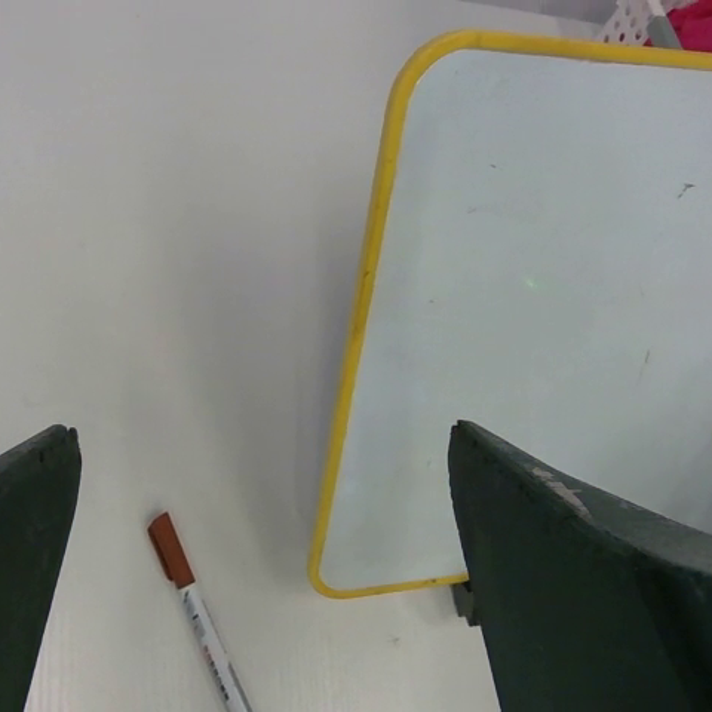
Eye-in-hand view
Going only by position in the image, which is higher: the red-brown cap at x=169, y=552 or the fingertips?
In the image, the fingertips appear higher than the red-brown cap at x=169, y=552.
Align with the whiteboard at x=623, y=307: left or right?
Easy: right.
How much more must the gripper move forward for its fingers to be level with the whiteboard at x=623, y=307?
About 11.8 centimetres.
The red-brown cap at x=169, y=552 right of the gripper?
No
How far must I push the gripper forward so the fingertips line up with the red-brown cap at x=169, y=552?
6.2 centimetres in the pointing direction.
